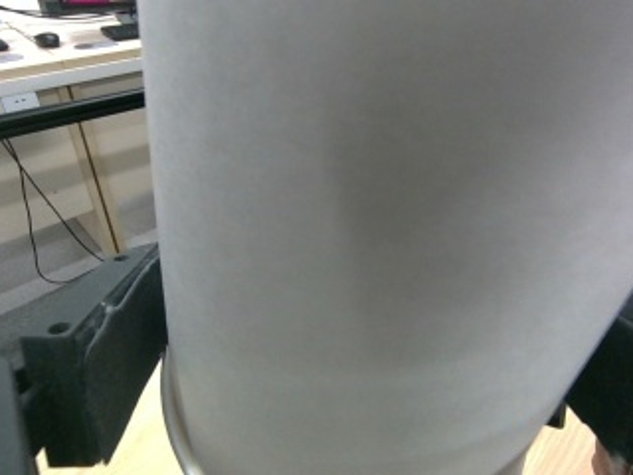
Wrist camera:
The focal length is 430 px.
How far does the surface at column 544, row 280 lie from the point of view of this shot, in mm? 53
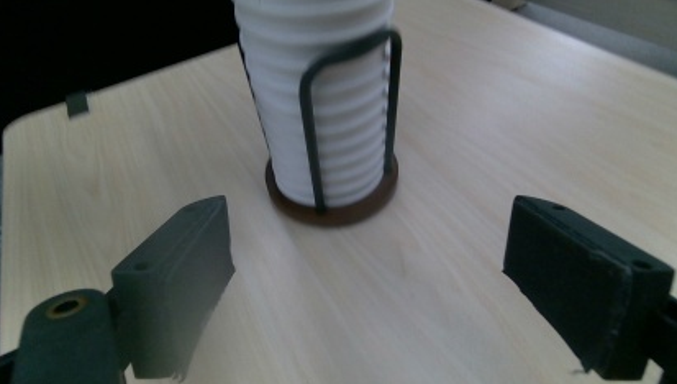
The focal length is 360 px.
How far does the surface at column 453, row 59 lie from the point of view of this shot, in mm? 405
